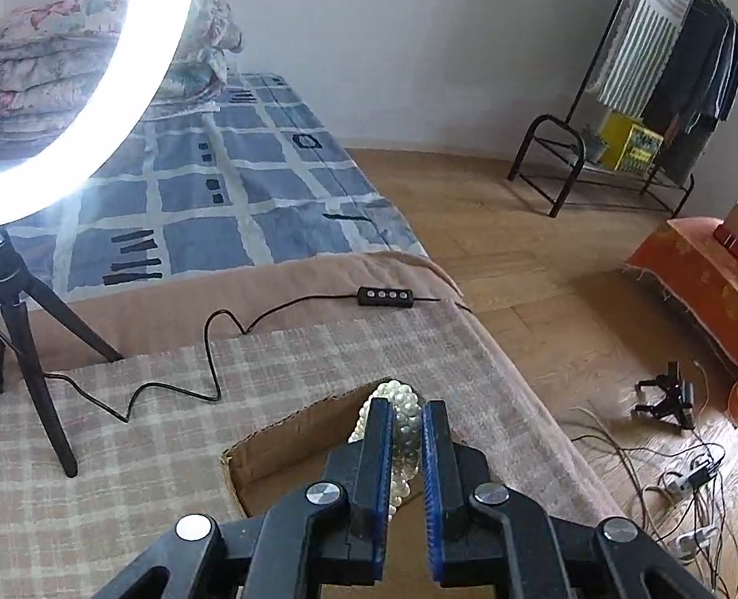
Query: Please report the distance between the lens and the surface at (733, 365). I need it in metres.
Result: 1.09 m
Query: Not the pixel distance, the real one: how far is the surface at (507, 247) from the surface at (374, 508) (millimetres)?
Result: 1374 mm
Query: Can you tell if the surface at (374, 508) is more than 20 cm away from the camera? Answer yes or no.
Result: no
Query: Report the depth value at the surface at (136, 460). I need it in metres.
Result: 0.30 m
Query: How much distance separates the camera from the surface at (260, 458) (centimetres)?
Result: 30 cm
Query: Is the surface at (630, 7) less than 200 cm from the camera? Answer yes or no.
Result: yes
